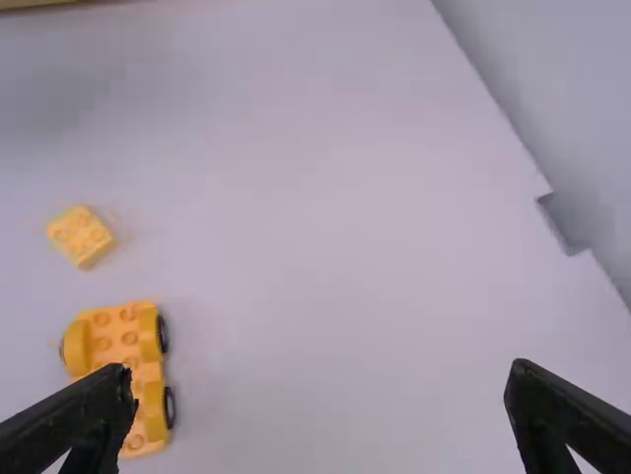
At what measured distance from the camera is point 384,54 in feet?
1.352

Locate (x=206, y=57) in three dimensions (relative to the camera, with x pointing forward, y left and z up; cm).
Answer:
(36.5, 10.5, 17.4)

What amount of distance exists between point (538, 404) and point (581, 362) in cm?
32.2

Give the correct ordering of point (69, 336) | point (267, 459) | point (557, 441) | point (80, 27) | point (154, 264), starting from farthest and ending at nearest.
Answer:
1. point (80, 27)
2. point (154, 264)
3. point (267, 459)
4. point (69, 336)
5. point (557, 441)

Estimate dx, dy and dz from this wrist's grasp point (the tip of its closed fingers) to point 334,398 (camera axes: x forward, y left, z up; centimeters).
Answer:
(18.9, -1.3, -8.0)

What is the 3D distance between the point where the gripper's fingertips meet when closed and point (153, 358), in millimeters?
190

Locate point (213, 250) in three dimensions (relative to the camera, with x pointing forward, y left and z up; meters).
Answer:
(0.304, 0.081, -0.007)

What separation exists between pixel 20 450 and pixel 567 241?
0.434 meters

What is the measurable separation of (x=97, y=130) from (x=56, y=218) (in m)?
0.089

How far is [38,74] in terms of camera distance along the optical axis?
0.325 m

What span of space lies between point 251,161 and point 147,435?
22.0 centimetres

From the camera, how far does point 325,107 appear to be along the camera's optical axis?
37.2 centimetres

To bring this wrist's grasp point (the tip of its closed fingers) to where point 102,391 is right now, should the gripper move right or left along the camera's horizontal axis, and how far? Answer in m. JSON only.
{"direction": "left", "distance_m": 0.047}

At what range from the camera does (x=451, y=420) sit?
295mm

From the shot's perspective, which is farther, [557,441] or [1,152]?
[1,152]

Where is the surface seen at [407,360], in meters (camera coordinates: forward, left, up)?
(0.304, -0.072, -0.094)

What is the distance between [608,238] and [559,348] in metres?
0.136

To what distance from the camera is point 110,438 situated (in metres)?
0.086

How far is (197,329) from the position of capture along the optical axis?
0.924 ft

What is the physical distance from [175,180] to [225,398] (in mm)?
175

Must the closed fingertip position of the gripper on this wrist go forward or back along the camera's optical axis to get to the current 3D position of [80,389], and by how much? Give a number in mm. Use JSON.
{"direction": "back", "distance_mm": 18}

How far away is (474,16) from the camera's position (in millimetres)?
443

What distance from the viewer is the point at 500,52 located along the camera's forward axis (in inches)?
16.85

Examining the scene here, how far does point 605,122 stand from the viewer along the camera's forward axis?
354mm

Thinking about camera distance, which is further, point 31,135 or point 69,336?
point 31,135

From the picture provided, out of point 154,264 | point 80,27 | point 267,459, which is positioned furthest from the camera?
point 80,27
